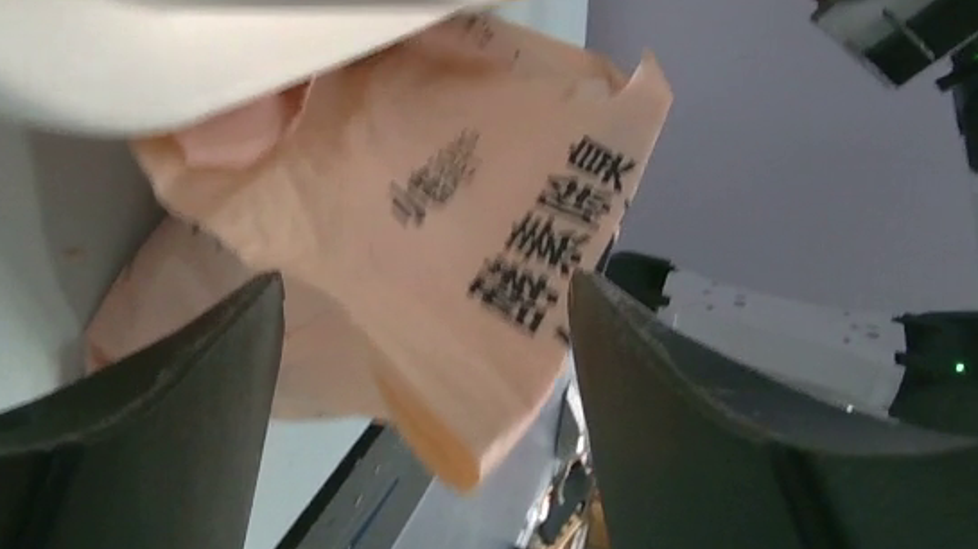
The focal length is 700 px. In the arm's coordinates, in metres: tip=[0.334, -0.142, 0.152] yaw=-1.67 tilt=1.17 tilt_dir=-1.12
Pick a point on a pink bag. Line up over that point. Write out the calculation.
Pink bag: pixel (427, 191)
Going straight down, the gripper lands at: (13, 169)
Error right in the picture: about 0.083 m
Error up in the picture: about -0.021 m
Picture right, in the arm's axes = (cos(yaw), sin(yaw)) = (cos(-1.67), sin(-1.67)) = (-0.099, -0.995)
Picture up, in the arm's axes = (-sin(yaw), cos(yaw)) = (0.995, -0.099)
Move = error right * picture right + error up * picture up = 0.083 * (-0.099, -0.995) + (-0.021) * (0.995, -0.099) = (-0.029, -0.081) m
New position = tip + move = (0.334, -0.142) + (-0.029, -0.081) = (0.305, -0.223) m
Distance to move = sqrt((-0.029)^2 + (-0.081)^2) = 0.086 m
Already lined up (within 0.02 m)? 0.086 >= 0.02, so no
